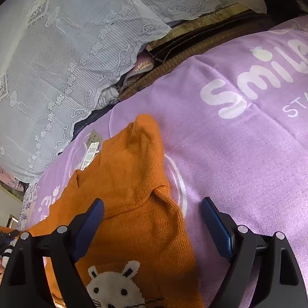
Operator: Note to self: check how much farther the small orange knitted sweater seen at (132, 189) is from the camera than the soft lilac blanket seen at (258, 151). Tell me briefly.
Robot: Around 6.0 centimetres, I think.
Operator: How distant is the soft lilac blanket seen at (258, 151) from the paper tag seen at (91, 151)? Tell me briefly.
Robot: About 32.0 centimetres, straight-line.
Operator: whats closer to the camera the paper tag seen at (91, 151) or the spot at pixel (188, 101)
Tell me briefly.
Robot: The spot at pixel (188, 101) is closest.
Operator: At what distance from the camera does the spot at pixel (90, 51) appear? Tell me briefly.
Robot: Roughly 36.4 centimetres.
